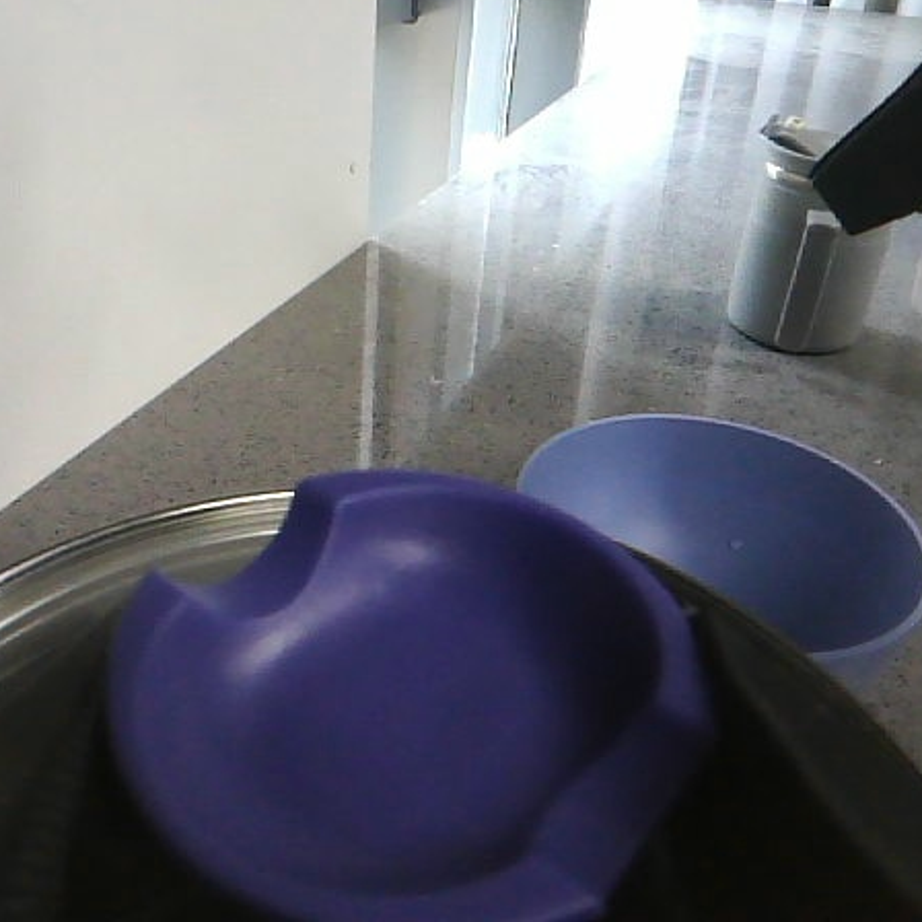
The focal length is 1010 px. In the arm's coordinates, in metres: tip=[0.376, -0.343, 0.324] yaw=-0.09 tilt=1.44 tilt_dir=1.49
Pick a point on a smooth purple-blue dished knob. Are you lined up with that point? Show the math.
Smooth purple-blue dished knob: pixel (400, 717)
Where the gripper would land, going straight down: (415, 675)
Gap right in the picture ~ -0.001 m
Gap up in the picture ~ -0.012 m
Picture right, in the arm's axes = (cos(yaw), sin(yaw)) = (cos(-0.09), sin(-0.09)) = (0.996, -0.090)
Picture up, in the arm's axes = (-sin(yaw), cos(yaw)) = (0.090, 0.996)
Move = gap right * picture right + gap up * picture up = -0.001 * (0.996, -0.090) + (-0.012) * (0.090, 0.996) = (-0.002, -0.012) m
Goal = tip + move = (0.376, -0.343) + (-0.002, -0.012) = (0.374, -0.355) m
Length of the move = sqrt((-0.002)**2 + (-0.012)**2) = 0.012 m
Lined up (within 0.02 m)? 0.012 < 0.02, so yes
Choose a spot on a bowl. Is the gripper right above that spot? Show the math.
Bowl: pixel (727, 532)
Where the gripper would land, going straight down: (415, 675)
Gap right in the picture ~ 0.142 m
Gap up in the picture ~ 0.277 m
Picture right, in the arm's axes = (cos(yaw), sin(yaw)) = (cos(-0.09), sin(-0.09)) = (0.996, -0.090)
Picture up, in the arm's axes = (-sin(yaw), cos(yaw)) = (0.090, 0.996)
Move = gap right * picture right + gap up * picture up = 0.142 * (0.996, -0.090) + 0.277 * (0.090, 0.996) = (0.166, 0.263) m
Goal = tip + move = (0.376, -0.343) + (0.166, 0.263) = (0.542, -0.080) m
Length of the move = sqrt(0.166**2 + 0.263**2) = 0.311 m
Lined up (within 0.02 m)? 0.311 >= 0.02, so no
